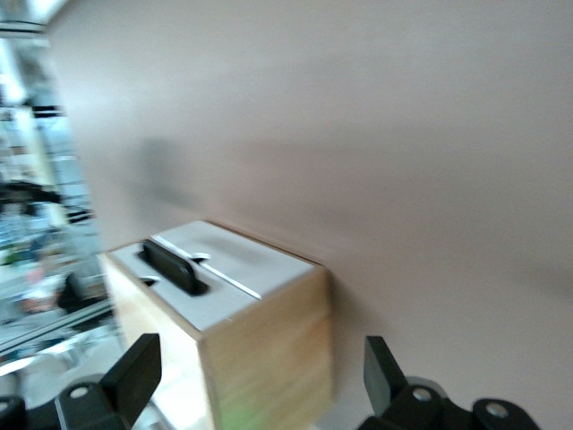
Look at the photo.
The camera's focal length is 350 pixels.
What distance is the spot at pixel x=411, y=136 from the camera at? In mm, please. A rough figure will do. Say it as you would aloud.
Three hundred thirty-three millimetres.

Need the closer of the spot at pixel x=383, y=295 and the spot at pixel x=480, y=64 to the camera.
The spot at pixel x=480, y=64.

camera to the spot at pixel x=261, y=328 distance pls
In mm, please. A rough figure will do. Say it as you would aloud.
Four hundred fifteen millimetres.

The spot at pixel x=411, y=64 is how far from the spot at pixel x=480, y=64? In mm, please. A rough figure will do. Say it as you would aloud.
Sixty millimetres.

